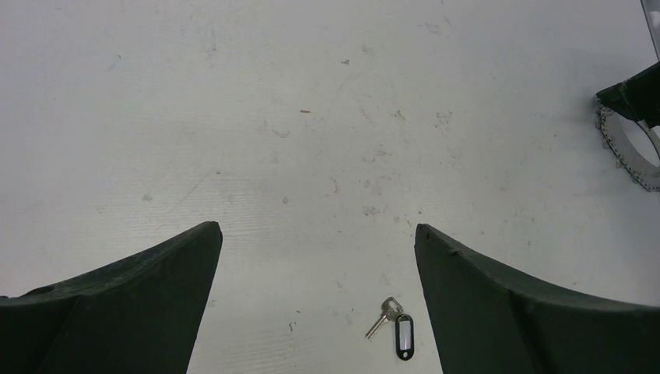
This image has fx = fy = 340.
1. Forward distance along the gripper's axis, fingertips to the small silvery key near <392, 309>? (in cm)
5.5
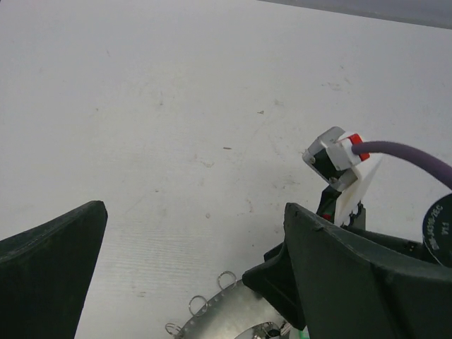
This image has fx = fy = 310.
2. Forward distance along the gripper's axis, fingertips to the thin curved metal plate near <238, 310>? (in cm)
2.3
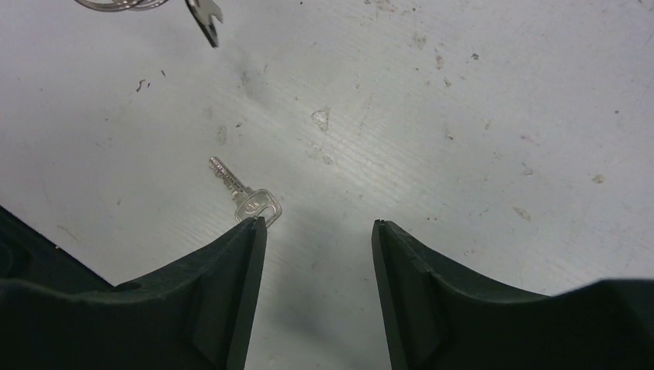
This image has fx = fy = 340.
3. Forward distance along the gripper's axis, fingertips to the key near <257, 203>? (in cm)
3.3
